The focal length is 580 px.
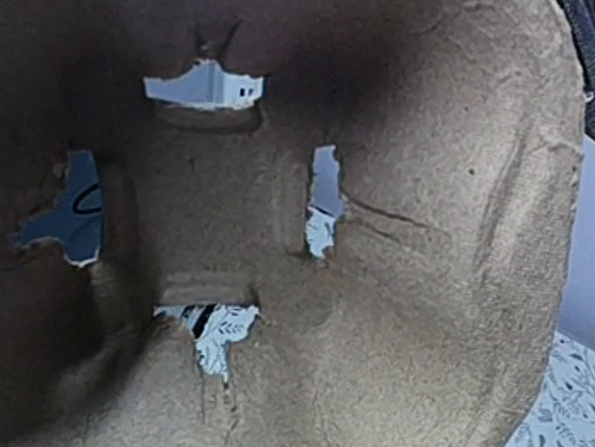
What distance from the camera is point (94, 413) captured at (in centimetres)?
9.3

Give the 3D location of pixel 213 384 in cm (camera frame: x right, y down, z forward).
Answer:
(-1.5, 2.9, 10.2)

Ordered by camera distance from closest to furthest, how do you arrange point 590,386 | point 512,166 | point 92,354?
point 512,166 → point 92,354 → point 590,386

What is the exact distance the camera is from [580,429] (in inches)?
28.20

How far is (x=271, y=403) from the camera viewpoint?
10.1 cm

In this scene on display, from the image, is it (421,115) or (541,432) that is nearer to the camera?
(421,115)

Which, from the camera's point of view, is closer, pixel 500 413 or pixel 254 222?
pixel 500 413

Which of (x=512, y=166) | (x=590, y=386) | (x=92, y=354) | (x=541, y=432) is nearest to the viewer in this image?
(x=512, y=166)

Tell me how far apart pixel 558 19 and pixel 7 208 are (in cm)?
8.8

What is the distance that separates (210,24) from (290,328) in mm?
62

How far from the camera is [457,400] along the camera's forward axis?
89 millimetres

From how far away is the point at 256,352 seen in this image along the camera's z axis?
11.0 centimetres

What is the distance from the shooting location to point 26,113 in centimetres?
8.6

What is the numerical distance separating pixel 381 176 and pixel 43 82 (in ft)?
0.19

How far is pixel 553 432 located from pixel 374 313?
72.5 centimetres

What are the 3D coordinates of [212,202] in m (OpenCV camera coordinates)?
(-0.016, -0.004, 0.111)

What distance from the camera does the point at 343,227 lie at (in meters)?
0.11

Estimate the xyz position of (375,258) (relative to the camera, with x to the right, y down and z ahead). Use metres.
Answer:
(0.014, 0.006, 0.103)

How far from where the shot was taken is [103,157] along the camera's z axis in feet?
0.34

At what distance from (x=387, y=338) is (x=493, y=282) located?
27mm

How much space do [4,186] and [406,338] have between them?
0.07 m

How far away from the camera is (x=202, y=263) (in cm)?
11.3
